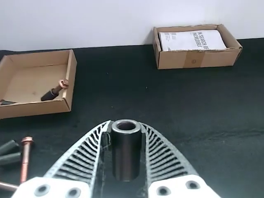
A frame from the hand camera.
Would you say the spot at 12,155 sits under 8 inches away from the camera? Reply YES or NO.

NO

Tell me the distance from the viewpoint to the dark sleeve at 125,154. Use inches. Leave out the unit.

4.7

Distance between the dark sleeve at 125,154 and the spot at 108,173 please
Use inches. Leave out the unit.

7.0

